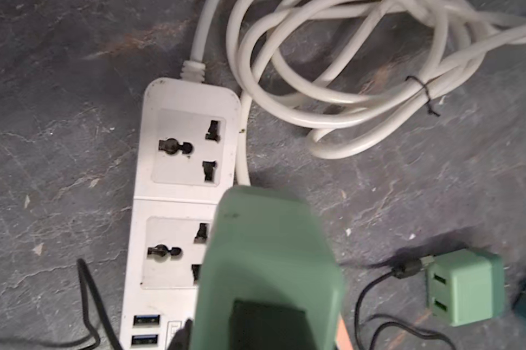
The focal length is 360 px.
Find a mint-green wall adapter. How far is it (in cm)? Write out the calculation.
Location: (467, 272)
Opposite edges: (428, 292), (503, 281)
Apparent span = sqrt((503 - 428)**2 + (292 - 281)**2) = 76 px
True span ~ 5.0 cm
Depth = focal length * true span / apparent span = 360 * 5.0 / 76 = 23.7 cm
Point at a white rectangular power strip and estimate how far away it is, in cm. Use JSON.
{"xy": [188, 119], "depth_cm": 18.0}
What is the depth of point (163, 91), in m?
0.176
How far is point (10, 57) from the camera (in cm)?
18.2
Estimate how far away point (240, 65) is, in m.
0.196
